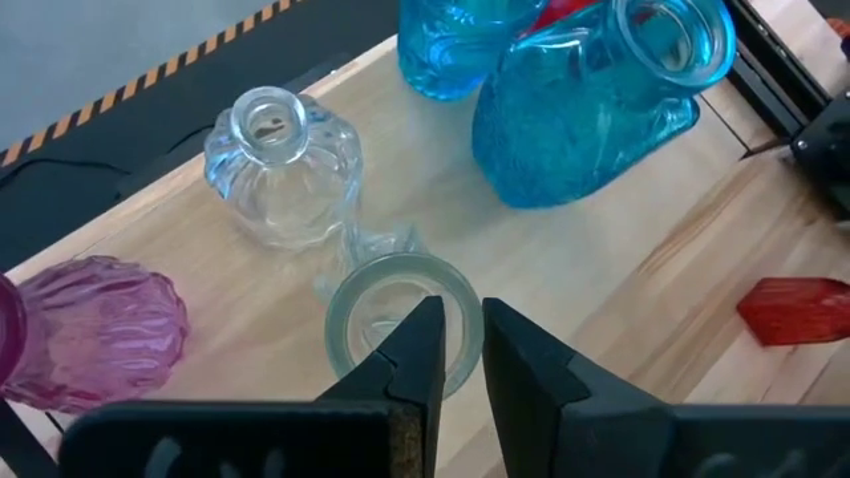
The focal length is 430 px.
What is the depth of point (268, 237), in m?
0.21
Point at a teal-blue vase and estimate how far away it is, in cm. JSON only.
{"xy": [586, 100], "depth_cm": 15.8}
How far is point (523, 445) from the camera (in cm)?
7.5
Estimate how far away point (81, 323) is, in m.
0.14
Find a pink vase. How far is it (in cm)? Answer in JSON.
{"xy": [93, 318], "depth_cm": 14.2}
